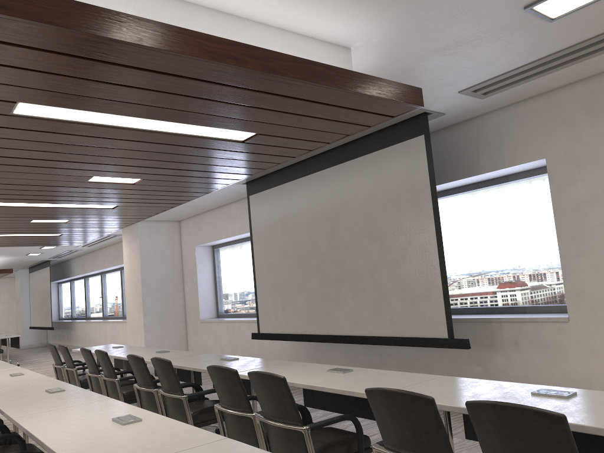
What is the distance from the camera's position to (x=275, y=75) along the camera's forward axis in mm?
2651

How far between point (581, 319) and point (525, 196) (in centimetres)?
139

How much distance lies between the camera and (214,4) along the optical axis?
2797 mm

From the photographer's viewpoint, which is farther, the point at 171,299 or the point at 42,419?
the point at 171,299

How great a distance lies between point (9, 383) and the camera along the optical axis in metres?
4.53

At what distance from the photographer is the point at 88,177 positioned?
14.6ft

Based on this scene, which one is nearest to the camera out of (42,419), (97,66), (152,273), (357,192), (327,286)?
(97,66)

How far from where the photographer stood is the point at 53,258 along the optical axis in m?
16.2

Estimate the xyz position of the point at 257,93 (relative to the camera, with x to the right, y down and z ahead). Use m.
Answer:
(-0.24, -0.73, 2.87)

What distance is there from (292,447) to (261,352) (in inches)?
217

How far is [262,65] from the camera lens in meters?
2.59

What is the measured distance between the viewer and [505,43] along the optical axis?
3608 millimetres

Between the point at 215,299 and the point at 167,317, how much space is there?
1.01 m

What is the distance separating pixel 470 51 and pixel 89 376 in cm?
518

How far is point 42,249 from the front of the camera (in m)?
13.5

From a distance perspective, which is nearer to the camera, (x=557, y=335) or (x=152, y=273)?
(x=557, y=335)

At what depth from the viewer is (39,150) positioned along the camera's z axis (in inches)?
139

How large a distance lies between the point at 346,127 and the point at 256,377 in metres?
1.78

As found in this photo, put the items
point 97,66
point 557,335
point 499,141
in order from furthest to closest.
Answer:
point 499,141, point 557,335, point 97,66

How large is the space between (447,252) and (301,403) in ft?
8.22

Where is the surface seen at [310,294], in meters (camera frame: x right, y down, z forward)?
(0.10, 0.83, 6.36)

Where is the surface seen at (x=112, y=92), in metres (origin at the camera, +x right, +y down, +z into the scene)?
(-0.97, -0.69, 2.68)
